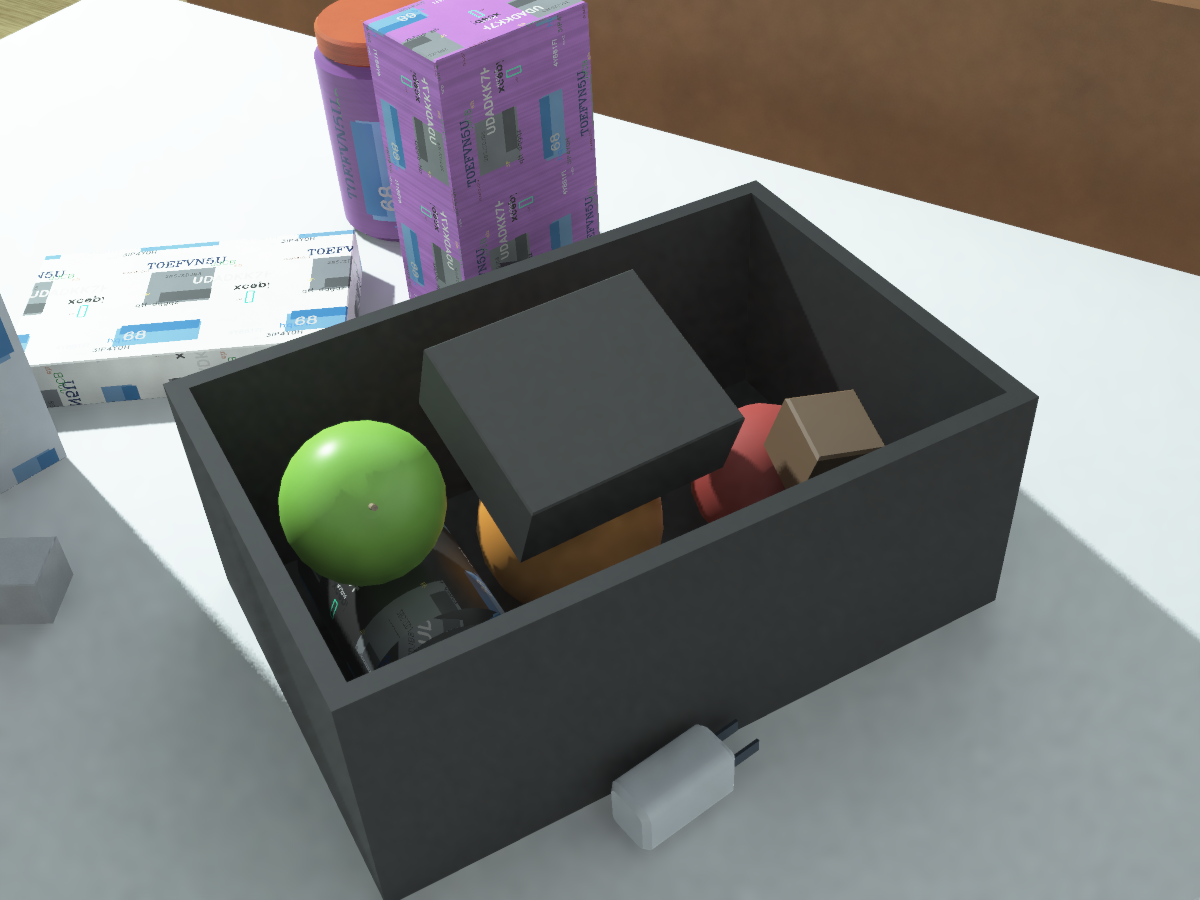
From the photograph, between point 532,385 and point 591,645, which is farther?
point 532,385

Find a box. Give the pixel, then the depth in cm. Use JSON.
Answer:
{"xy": [485, 132], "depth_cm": 70.8}

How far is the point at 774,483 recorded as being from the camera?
60.6 cm

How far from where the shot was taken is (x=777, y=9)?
948mm

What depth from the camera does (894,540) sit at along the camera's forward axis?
552mm

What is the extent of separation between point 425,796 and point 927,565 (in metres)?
0.23

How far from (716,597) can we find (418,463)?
0.12 meters

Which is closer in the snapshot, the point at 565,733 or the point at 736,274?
the point at 565,733

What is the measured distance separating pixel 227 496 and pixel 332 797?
0.441ft

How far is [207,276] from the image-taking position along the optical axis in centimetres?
79.7

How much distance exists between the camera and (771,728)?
575 millimetres

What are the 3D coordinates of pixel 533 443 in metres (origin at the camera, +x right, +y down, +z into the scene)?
(-0.026, -0.003, 0.532)

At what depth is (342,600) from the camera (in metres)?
0.56

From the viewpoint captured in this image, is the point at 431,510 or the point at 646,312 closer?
the point at 431,510

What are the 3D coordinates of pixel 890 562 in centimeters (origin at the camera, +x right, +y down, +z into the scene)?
(11.9, 4.6, 56.0)

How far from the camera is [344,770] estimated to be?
0.47 m

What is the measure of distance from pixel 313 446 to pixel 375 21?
0.28 metres

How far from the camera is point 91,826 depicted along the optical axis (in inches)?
21.84
